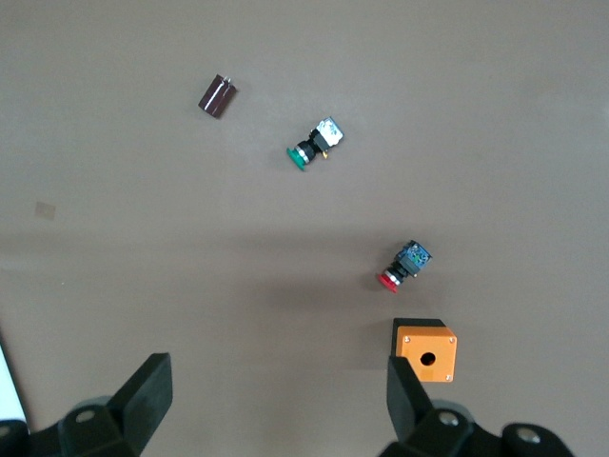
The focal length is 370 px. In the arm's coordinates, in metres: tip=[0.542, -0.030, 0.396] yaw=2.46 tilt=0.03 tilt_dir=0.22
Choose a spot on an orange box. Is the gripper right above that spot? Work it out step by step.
Orange box: pixel (425, 342)
Going straight down, the gripper lands at: (302, 232)
Error right in the image ≈ 0.174 m
Error up in the image ≈ -0.149 m
Image right, in the arm's axes = (cos(yaw), sin(yaw)) = (cos(2.46), sin(2.46)) = (-0.777, 0.630)
Image up, in the arm's axes = (-sin(yaw), cos(yaw)) = (-0.630, -0.777)
Move = error right * image right + error up * image up = 0.174 * (-0.777, 0.630) + (-0.149) * (-0.630, -0.777) = (-0.041, 0.225) m
Target = tip + move = (0.542, -0.030) + (-0.041, 0.225) = (0.501, 0.195) m
Length of the move = sqrt((-0.041)^2 + 0.225^2) = 0.229 m
Lined up (within 0.02 m)? 0.229 >= 0.02, so no
